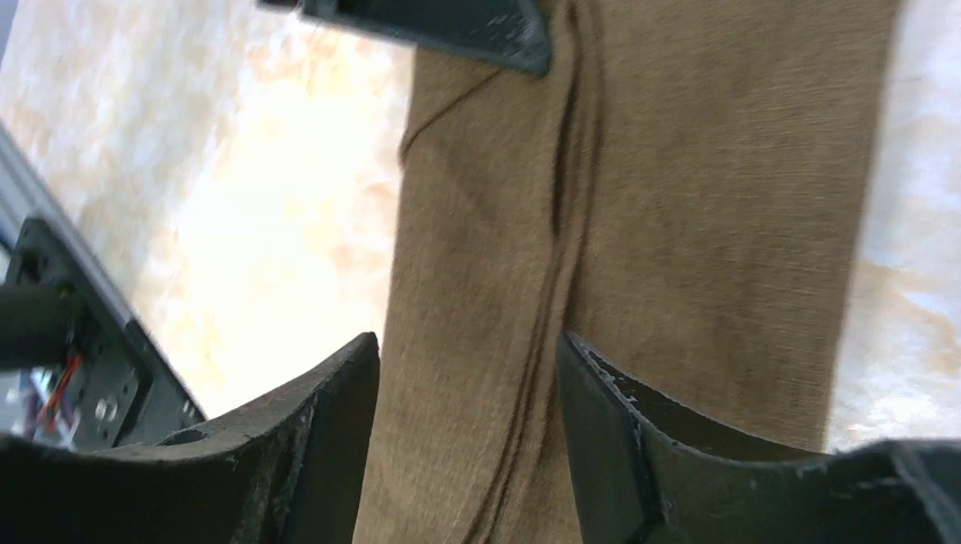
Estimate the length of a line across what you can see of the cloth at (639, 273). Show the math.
Actual size ≈ 15.3 cm
Endpoints: (397, 244), (843, 298)
Size in the image = √((843 − 397)² + (298 − 244)²) = 449 px
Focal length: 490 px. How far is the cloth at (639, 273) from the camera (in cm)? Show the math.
Distance from the camera = focal length × actual size ÷ size in the image = 490 × 15.3 ÷ 449 = 16.7 cm
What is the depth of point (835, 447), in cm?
14.7
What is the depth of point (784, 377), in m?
0.146
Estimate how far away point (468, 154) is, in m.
0.188
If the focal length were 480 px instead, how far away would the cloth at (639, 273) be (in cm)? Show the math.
Distance from the camera = focal length × actual size ÷ size in the image = 480 × 15.3 ÷ 449 = 16.4 cm
